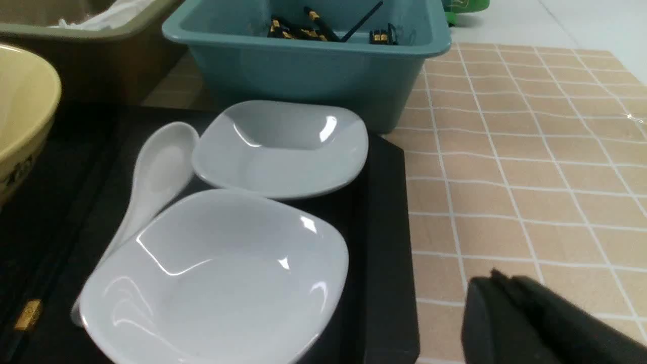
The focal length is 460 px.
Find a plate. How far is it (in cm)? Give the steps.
Position in the image: (281, 150)
Edge pixels: (198, 143), (365, 158)
Apparent size = √((365 − 198)² + (158 − 143)²) = 168 px
Actual size ≈ 12.7 cm
Distance from the camera = focal length × actual size / apparent size = 460 × 12.7 / 168 = 34.8 cm
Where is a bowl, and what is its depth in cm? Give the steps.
Position in the image: (214, 291)
Edge pixels: (90, 276), (345, 276)
Apparent size = 345 − 90 = 255 px
Actual size ≈ 13.6 cm
Distance from the camera = focal length × actual size / apparent size = 460 × 13.6 / 255 = 24.5 cm
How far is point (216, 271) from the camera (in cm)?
28.1
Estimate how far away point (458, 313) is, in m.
0.27
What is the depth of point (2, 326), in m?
0.25
